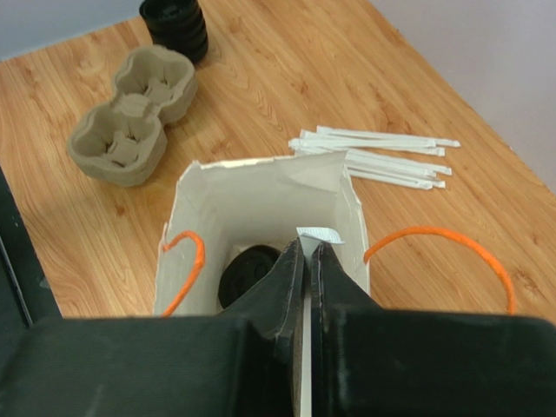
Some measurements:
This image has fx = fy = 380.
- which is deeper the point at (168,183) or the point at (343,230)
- The point at (168,183) is deeper.
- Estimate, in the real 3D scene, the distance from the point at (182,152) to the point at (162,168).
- Best guess: 3.8 centimeters.
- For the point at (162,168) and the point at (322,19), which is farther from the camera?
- The point at (322,19) is the more distant one.
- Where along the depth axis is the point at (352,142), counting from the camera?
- 59.4 centimeters or so.
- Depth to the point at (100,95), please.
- It's roughly 62.1 centimeters from the lens.
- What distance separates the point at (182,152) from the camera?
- The camera is 58.3 centimeters from the point at (182,152).
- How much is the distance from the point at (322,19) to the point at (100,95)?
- Close to 42.3 centimeters.
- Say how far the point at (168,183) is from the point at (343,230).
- Just about 33.8 centimeters.
